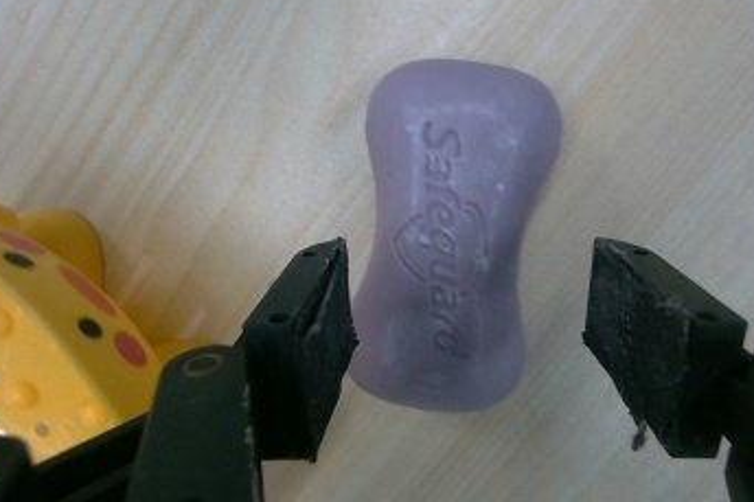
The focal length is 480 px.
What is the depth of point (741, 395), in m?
0.066
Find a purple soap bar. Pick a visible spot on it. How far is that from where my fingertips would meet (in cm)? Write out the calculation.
Where the fingertips would meet: at (472, 270), depth ~ 11.4 cm
Purple soap bar: at (461, 115), depth ~ 11.4 cm
Forward = object depth - fingertip depth = 11.4 - 11.4 = 0.0 cm
Right of the fingertips ~ -0.3 cm
Down from the fingertips ~ -3.7 cm
Straight-line distance = sqrt(forward**2 + right**2 + down**2) = sqrt(0.0**2 + (-0.3)**2 + (-3.7)**2) = 3.7 cm
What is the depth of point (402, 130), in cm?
11.5
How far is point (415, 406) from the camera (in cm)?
12.6
